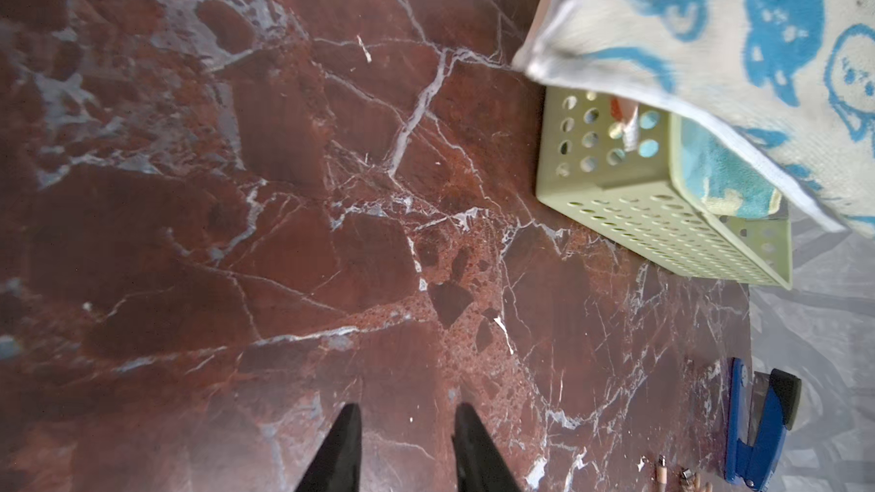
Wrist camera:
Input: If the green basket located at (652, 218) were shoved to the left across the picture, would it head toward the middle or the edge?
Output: the middle
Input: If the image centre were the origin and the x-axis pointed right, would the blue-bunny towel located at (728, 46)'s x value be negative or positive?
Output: positive
